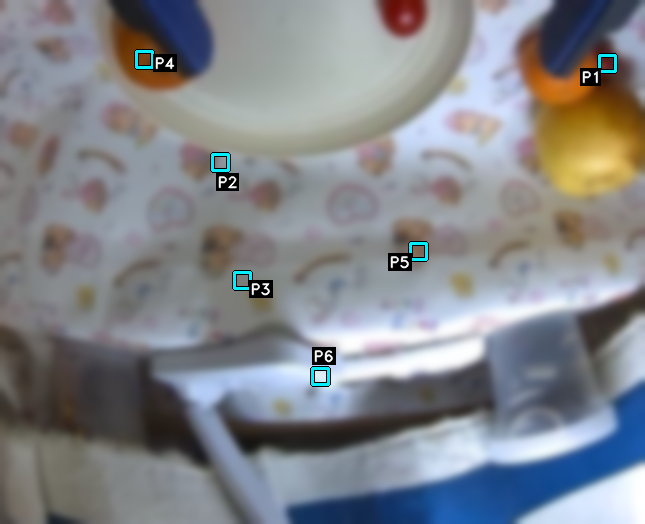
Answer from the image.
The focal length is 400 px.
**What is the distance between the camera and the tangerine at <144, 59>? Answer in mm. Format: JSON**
{"answer_mm": 159}

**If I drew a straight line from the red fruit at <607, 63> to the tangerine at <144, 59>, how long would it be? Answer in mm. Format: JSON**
{"answer_mm": 270}

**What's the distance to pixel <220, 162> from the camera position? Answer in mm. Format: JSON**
{"answer_mm": 286}

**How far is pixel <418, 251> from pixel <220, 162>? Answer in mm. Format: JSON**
{"answer_mm": 157}

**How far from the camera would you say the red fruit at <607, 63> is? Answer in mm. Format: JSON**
{"answer_mm": 184}

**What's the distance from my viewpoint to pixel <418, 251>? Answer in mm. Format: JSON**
{"answer_mm": 268}

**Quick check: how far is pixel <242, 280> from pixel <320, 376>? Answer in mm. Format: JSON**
{"answer_mm": 83}

